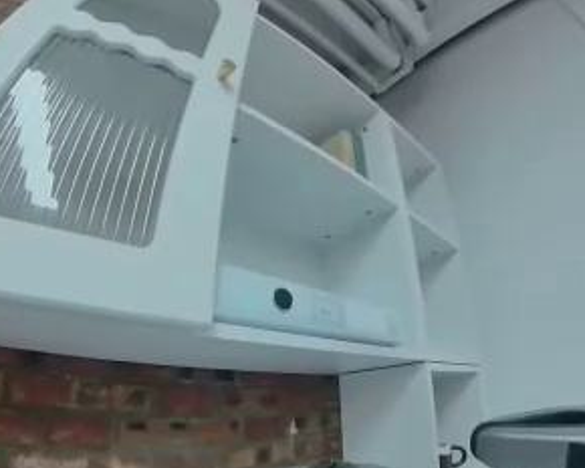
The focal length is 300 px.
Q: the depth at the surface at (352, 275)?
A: Close to 68.8 centimeters.
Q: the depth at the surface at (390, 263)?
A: Close to 61.8 centimeters.
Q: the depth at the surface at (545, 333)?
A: Close to 68.7 centimeters.
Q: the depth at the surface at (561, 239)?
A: Close to 75.0 centimeters.
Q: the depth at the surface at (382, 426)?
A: Close to 51.2 centimeters.
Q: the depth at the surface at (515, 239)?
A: Close to 87.5 centimeters.
